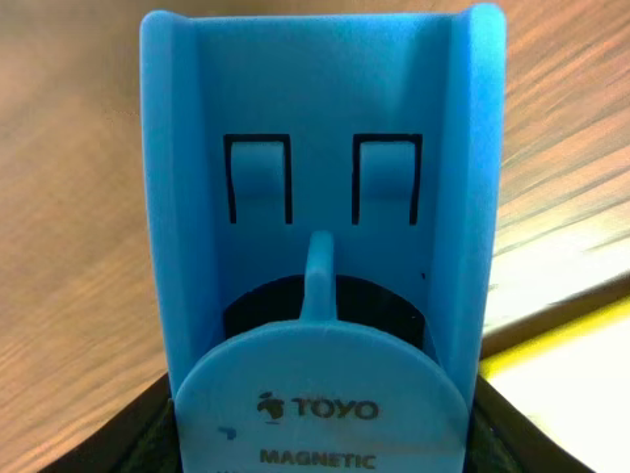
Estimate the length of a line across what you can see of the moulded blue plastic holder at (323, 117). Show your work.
Physical size ≈ 5.2 cm
Edges: (151, 245), (492, 238)
Apparent size = √((492 − 151)² + (245 − 238)²) = 341 px
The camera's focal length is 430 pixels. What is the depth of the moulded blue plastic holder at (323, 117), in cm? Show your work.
Depth = focal length × physical size ÷ apparent size = 430 × 5.2 ÷ 341 = 6.6 cm
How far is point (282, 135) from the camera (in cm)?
7.4
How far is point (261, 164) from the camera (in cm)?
7.5
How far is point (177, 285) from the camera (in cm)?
6.9
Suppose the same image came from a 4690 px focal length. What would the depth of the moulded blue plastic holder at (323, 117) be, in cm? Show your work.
Depth = focal length × physical size ÷ apparent size = 4690 × 5.2 ÷ 341 = 71.5 cm
